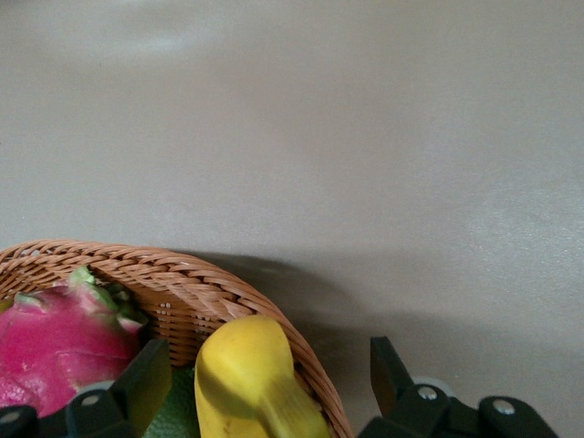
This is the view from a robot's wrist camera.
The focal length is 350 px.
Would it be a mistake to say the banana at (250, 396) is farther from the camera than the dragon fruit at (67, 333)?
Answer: yes
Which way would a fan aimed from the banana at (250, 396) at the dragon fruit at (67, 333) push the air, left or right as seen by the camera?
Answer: left
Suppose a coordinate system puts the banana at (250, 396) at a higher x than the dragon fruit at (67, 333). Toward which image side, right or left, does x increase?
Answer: right
